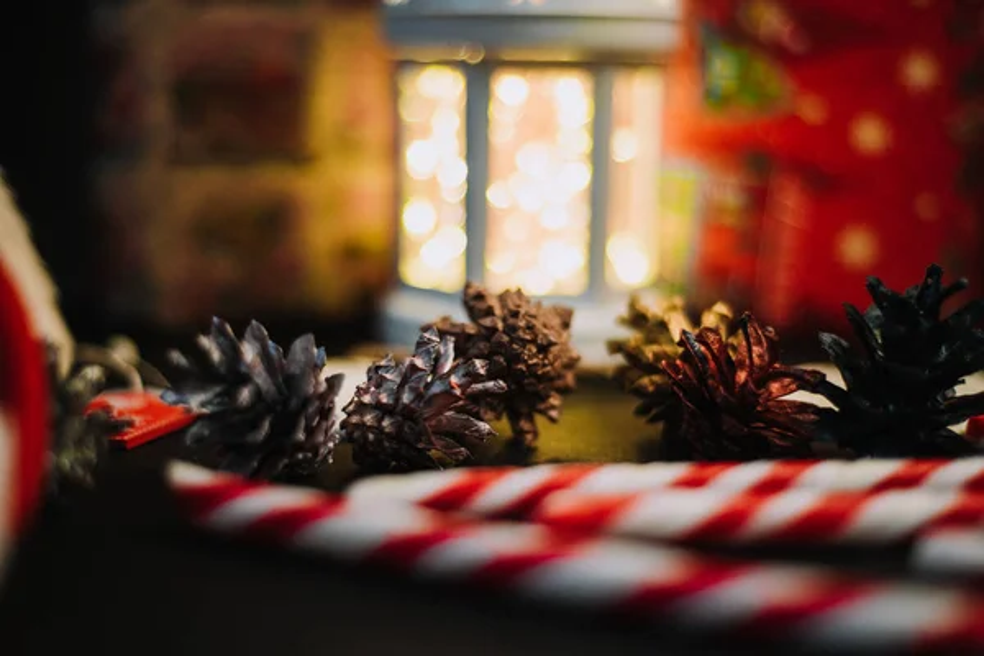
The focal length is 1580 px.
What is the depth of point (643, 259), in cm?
69.9
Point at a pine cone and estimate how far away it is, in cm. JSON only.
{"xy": [258, 402], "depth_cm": 40.3}
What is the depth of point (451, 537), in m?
0.359
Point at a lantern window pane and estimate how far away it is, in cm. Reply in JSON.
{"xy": [538, 179], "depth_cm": 67.5}
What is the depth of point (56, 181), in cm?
78.3
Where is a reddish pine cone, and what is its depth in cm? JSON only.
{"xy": [519, 355], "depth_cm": 43.4}
